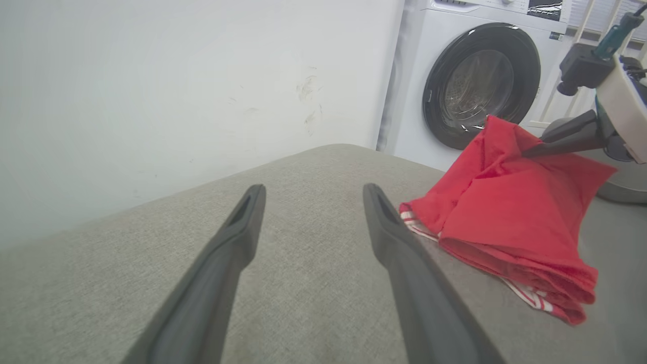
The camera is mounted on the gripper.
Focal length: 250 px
<question>If I drew a straight line from the surface at column 65, row 257 to the surface at column 232, row 91, how long would it be? I need it in inches. A rough figure will do. Number only.</question>
<answer>16</answer>
<question>Is the surface at column 232, row 91 in front of the surface at column 365, row 79, as seen from the camera?</question>
<answer>yep</answer>
<question>Roughly how far is the surface at column 365, row 79 from the surface at column 549, row 152 in the actual scene? I need it in inches. A rough figure will do. Number only.</question>
<answer>30</answer>
<question>Is it the surface at column 221, row 83 or the surface at column 317, row 248 that's farther from the camera?</question>
<answer>surface at column 221, row 83</answer>
<question>Say the depth of the surface at column 65, row 257. I need it in inches. A rough figure will do. Number only.</question>
<answer>9</answer>
<question>Which is nearer in depth, the surface at column 549, row 152 or the surface at column 366, row 117?</question>
<answer>surface at column 549, row 152</answer>
